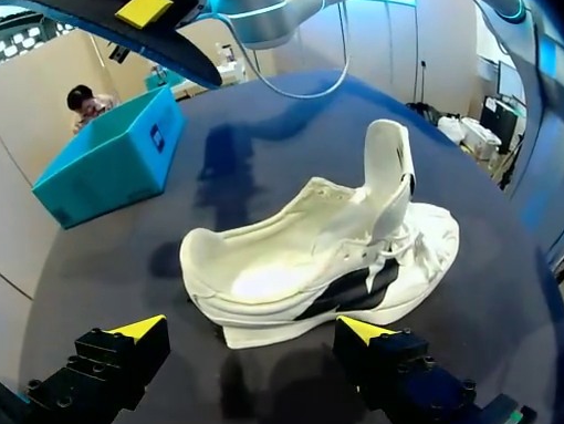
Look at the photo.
The camera is separated from pixel [106, 130] by 22.5 in.
The scene depth at pixel [252, 307] is 6.0 in.
Of pixel [111, 116] and pixel [117, 295], the one in front from the camera's view is pixel [117, 295].
Along the camera's viewing axis, pixel [207, 406] is 6.2 in out.
The straight-line distance between pixel [106, 130] and pixel [111, 116] is 2.0 in.
The distance between the lens and pixel [113, 125] is 22.5 in.
The straight-line distance between pixel [117, 295] and pixel [320, 411] is 11.6 in.
Pixel [320, 411] has a depth from the camera of 5.9 in.
